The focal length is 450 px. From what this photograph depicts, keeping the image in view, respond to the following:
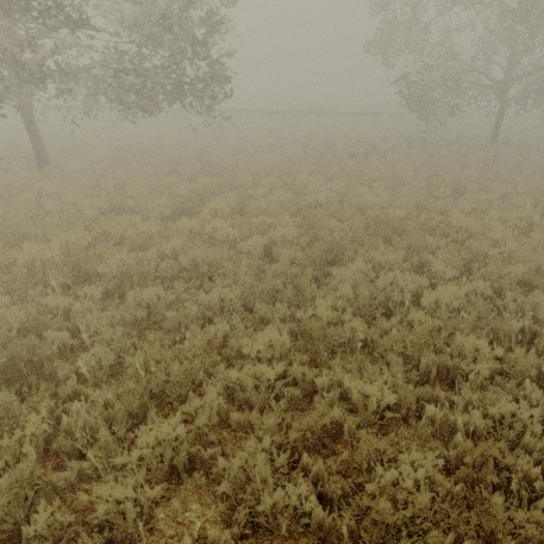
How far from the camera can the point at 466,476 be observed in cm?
410

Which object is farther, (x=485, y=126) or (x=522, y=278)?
(x=485, y=126)

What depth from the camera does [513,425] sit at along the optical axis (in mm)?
4611

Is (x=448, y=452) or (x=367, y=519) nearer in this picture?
(x=367, y=519)

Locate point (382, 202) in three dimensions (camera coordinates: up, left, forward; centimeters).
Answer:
(200, -321, 1254)

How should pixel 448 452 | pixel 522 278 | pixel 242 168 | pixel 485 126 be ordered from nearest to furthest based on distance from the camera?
pixel 448 452 → pixel 522 278 → pixel 242 168 → pixel 485 126

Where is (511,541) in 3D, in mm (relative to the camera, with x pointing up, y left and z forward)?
(-2175, -1921, 3289)

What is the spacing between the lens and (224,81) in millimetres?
14982

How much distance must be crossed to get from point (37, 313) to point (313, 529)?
4819 millimetres

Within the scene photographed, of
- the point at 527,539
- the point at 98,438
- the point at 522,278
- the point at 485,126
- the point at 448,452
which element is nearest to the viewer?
the point at 527,539

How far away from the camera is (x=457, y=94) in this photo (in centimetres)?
2463

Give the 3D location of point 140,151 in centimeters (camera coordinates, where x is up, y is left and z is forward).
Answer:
(482, 511, 1924)

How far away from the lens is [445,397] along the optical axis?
523 centimetres

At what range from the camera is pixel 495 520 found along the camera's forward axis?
3469 millimetres

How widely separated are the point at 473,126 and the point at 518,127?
4.41m

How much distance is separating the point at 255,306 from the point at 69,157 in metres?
14.6

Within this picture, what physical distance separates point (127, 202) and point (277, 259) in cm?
510

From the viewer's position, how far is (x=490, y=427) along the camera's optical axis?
14.9ft

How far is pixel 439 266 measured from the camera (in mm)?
7878

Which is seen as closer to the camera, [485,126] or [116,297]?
[116,297]

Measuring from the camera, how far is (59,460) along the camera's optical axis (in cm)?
484

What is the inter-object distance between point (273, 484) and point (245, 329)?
3259 millimetres

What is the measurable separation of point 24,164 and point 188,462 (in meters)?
13.9
